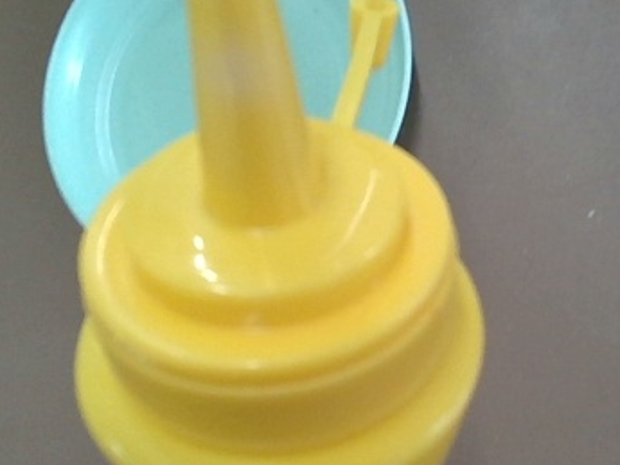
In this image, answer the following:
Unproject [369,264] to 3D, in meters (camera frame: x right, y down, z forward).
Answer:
(0.006, 0.003, 0.067)

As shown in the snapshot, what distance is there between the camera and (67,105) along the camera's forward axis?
395 millimetres

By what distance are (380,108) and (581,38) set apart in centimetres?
10.0

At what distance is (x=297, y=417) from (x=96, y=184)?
33.6 centimetres

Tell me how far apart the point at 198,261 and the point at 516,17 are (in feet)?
1.013

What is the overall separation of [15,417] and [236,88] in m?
0.378

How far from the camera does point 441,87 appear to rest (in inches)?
13.45

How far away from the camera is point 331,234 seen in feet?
0.223

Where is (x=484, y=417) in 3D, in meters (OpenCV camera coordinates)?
(0.079, 0.084, 0.304)

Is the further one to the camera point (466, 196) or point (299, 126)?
point (466, 196)

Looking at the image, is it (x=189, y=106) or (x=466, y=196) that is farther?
(x=189, y=106)

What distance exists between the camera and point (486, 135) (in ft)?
1.079

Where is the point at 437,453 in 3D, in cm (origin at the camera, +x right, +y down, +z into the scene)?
(1.5, 2.6, 7.9)

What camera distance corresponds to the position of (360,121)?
13.45 inches

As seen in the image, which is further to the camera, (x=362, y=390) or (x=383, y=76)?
(x=383, y=76)

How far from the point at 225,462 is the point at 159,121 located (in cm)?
33.7

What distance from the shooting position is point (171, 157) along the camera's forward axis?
0.077 metres

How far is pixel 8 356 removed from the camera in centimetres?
39.9

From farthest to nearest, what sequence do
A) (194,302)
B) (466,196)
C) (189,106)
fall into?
(189,106) → (466,196) → (194,302)

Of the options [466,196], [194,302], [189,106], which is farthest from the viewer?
[189,106]

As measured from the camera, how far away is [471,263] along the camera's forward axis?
319mm

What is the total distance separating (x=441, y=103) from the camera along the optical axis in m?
0.340
